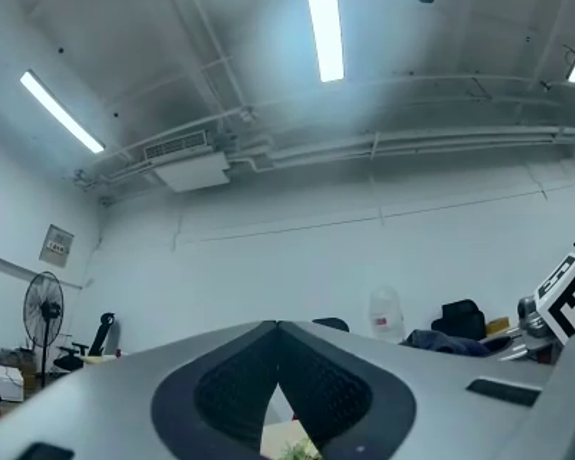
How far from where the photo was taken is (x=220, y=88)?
214.5 cm

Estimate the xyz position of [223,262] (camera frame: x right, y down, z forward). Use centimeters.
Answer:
(-76.0, 39.2, 251.0)

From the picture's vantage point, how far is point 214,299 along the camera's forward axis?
234.6 cm

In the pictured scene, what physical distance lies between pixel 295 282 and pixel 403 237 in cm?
126.2

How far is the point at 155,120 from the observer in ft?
7.695

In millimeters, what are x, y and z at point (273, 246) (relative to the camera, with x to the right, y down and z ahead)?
(-156, 191, 2469)

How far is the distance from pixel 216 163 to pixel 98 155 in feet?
6.562

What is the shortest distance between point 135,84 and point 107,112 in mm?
652

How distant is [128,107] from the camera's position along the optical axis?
6.821 feet

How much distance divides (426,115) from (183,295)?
4.108 meters

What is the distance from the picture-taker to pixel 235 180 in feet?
9.782

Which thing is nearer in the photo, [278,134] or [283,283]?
[283,283]

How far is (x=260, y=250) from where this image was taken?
97.54 inches

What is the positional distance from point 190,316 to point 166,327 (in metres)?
0.380

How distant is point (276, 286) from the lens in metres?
2.280

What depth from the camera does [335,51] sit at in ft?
4.175

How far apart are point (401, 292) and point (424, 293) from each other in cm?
24.2

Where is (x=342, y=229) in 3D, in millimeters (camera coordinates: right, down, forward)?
(620, -5, 2388)

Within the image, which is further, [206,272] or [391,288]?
[206,272]

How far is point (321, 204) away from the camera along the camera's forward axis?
2.560m

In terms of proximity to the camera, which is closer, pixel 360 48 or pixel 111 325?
pixel 360 48
